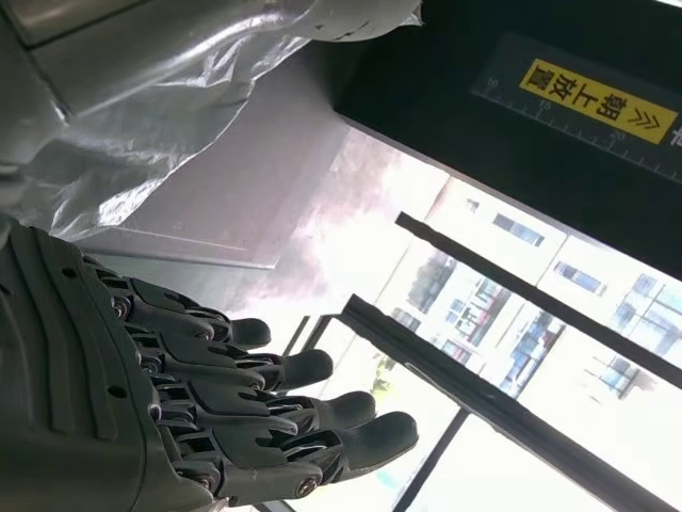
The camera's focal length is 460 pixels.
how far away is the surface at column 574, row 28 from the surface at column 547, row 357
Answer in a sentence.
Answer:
The surface at column 547, row 357 and the surface at column 574, row 28 are 262.8 centimeters apart.
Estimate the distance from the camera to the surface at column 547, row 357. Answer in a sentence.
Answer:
The z-distance from the camera to the surface at column 547, row 357 is 263.5 centimeters.
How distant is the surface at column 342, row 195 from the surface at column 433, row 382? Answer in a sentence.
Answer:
Going straight from the surface at column 433, row 382 to the surface at column 342, row 195 covers 242.5 centimeters.
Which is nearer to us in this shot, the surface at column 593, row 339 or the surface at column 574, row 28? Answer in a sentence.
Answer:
Of the two, the surface at column 593, row 339 and the surface at column 574, row 28, the one nearest the camera is the surface at column 574, row 28.
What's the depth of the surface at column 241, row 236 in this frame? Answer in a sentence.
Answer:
The depth of the surface at column 241, row 236 is 35.0 centimeters.
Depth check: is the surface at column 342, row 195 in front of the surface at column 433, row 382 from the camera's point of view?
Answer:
Yes.
